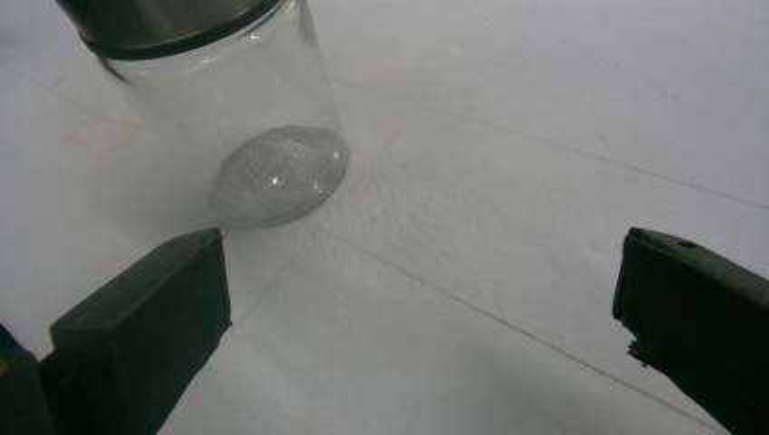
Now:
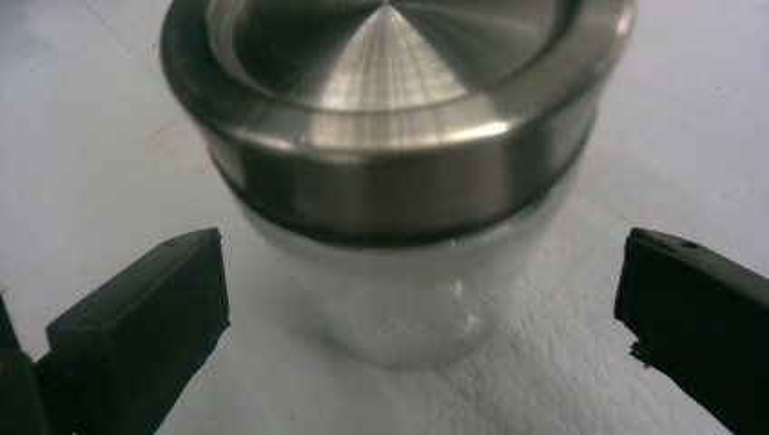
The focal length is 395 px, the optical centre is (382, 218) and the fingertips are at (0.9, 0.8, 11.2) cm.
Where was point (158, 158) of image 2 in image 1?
[77, 150]
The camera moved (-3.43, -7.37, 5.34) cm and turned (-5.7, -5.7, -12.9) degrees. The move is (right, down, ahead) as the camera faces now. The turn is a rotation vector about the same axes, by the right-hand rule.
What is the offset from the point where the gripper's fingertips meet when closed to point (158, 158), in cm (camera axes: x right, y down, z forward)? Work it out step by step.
Same point in image 1: (77, 150)
Lens distortion: small
Without the rotation = (77, 150) rotated by (5.7, 5.7, 12.9) degrees = (153, 55)
Parallax in y = 55 - 158 = -103 px
Pixels from centre = 55 - 218 = -163 px
Depth = (focal length * move down - pixels from centre * move ahead) / parallax = (395 * (-7.37) - (-163) * 5.34) / (-103) = (-2911.15 - (-870.42)) / (-103) = -2040.73 / (-103) = 19.8 cm
Right of the camera = (x - centre x) * depth / focal length = (158 - 382) * 19.8 / 395 = -11.2 cm
Down from the camera = (y - centre y) * depth / focal length = (158 - 218) * 19.8 / 395 = -3.0 cm
From the fingertips = (right, down, depth) - fingertips = (-11.2, -3.0, 19.8) - (0.9, 0.8, 11.2) = (-12.1, -3.8, 8.6) cm
Would the fingertips close on that exact spot? no
